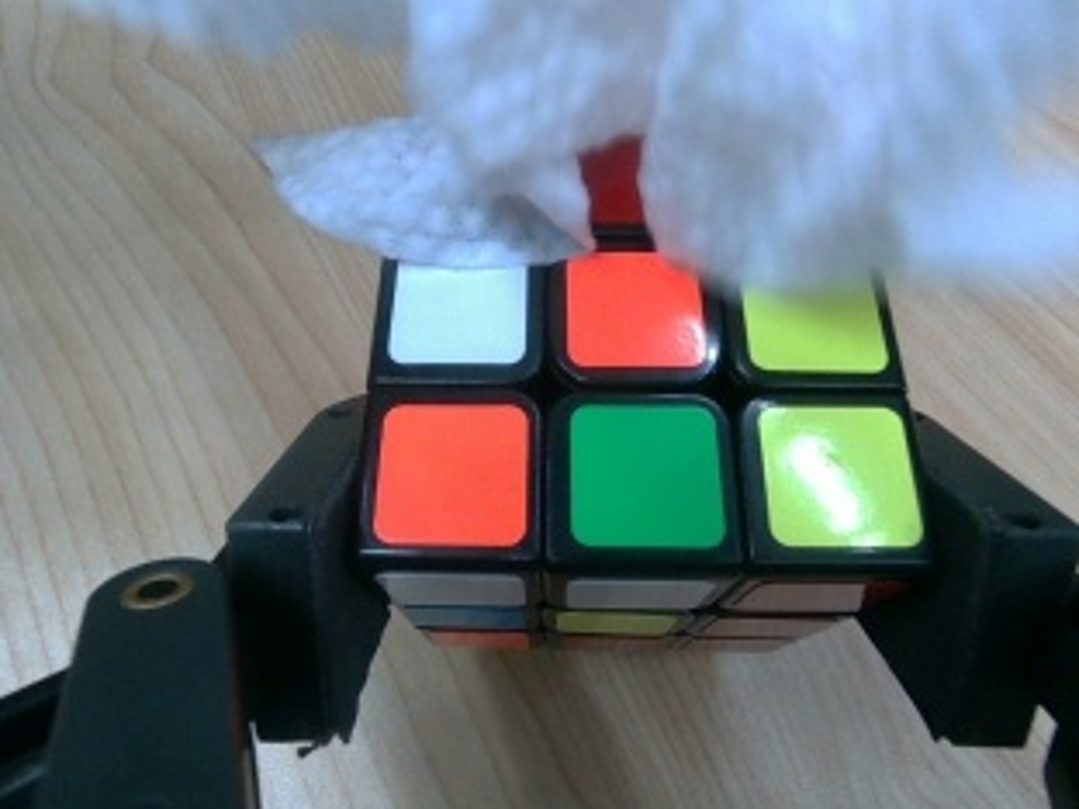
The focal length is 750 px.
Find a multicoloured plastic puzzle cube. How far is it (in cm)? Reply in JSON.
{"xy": [644, 492], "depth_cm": 6.5}
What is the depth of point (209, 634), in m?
0.057
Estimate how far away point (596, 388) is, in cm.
7.0
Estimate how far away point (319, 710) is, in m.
0.068
